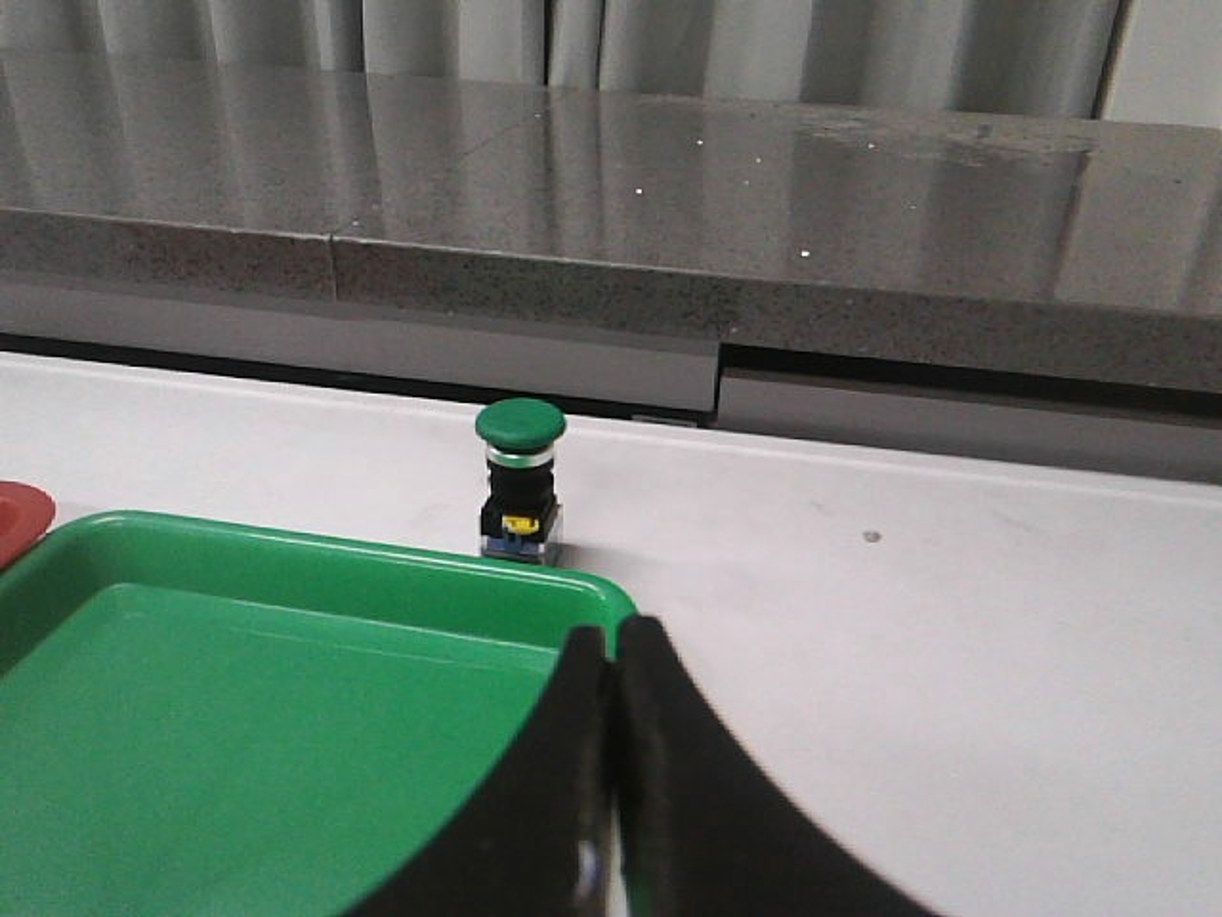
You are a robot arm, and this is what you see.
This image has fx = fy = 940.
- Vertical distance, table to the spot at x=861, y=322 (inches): 3
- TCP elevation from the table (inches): 7
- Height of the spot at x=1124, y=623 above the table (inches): 0
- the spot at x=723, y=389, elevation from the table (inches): 1
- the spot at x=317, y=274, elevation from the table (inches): 3
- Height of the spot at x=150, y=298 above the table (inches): 2
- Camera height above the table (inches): 10
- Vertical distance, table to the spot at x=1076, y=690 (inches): 0
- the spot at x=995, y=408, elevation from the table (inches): 1
